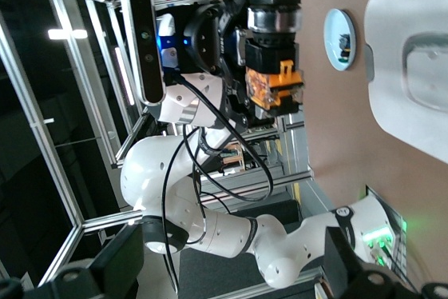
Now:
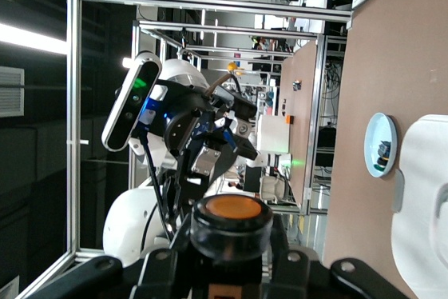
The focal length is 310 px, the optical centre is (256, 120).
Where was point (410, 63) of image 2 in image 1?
out of view
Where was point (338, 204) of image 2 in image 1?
[312, 109]
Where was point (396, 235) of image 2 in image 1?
[374, 100]
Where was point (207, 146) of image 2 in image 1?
moved
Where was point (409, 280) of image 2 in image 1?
[391, 129]
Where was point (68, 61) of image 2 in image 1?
out of view
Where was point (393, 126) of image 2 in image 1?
[348, 18]
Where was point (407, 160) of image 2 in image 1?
[371, 32]
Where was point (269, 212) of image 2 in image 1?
moved
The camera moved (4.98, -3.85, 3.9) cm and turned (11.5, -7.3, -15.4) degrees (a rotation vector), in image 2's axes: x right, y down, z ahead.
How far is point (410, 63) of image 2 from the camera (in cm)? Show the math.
Match in image 1: out of view, so can't triangulate
Depth by eye ~ 77.3 cm
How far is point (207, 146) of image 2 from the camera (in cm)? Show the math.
Match in image 1: it moved, so can't triangulate
Depth by eye ~ 33.4 cm
